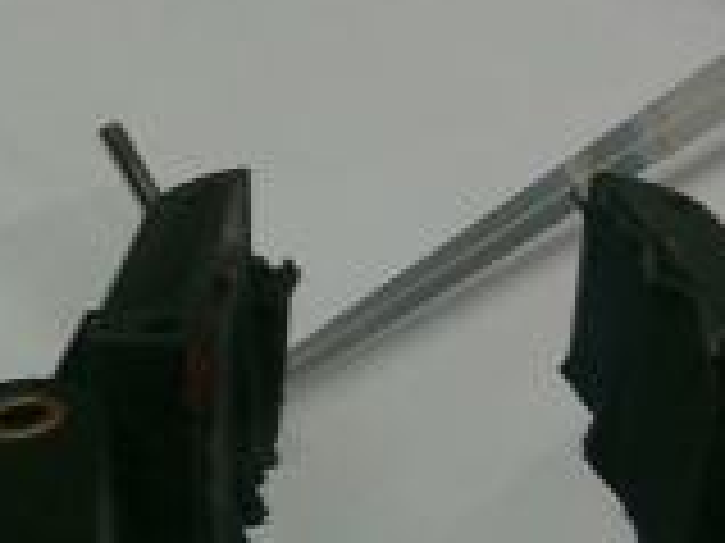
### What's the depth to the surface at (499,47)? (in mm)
Around 345 millimetres.

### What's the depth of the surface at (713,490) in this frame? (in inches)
Around 3.1 inches.

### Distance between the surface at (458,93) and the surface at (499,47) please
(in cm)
Around 3.6 centimetres.

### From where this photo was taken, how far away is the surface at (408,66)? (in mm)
Around 324 millimetres.

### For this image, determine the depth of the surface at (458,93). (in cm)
Around 32.0 centimetres.

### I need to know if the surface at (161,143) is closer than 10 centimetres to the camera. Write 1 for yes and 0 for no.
0

